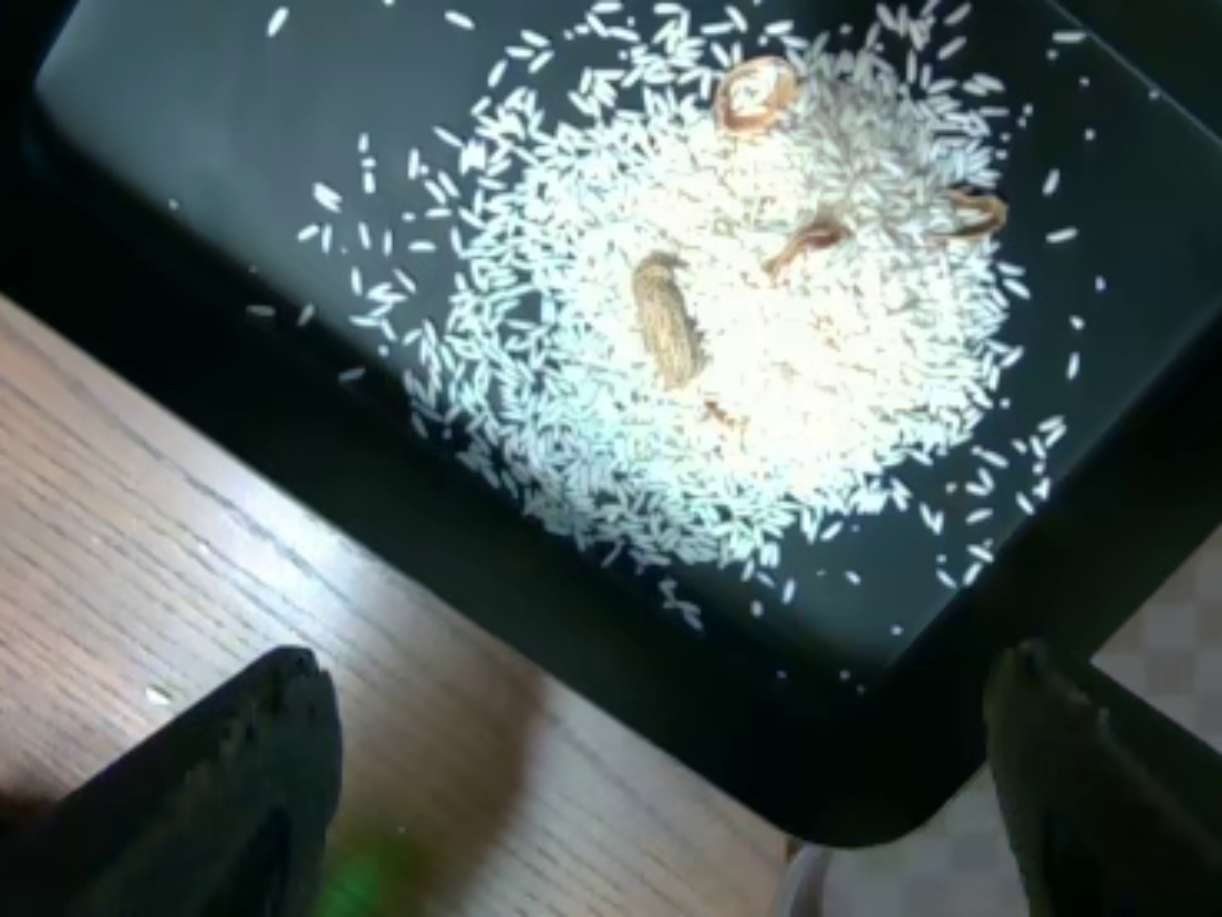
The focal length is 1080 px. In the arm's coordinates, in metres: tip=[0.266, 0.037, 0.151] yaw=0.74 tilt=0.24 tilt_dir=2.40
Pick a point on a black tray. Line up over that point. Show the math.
Black tray: pixel (101, 134)
Going straight down, the gripper lands at: (663, 324)
Offset right in the image ≈ -0.130 m
Offset up in the image ≈ 0.042 m
Image right, in the arm's axes = (cos(yaw), sin(yaw)) = (cos(0.74), sin(0.74)) = (0.738, 0.674)
Image up, in the arm's axes = (-sin(yaw), cos(yaw)) = (-0.674, 0.738)
Move = offset right × image right + offset up × image up = -0.130 × (0.738, 0.674) + 0.042 × (-0.674, 0.738) = (-0.124, -0.057) m
Target = tip + move = (0.266, 0.037) + (-0.124, -0.057) = (0.142, -0.020) m
Distance to move = √((-0.124)² + (-0.057)²) = 0.136 m
Lined up before moving (within 0.02 m)? 0.136 ≥ 0.02, so no
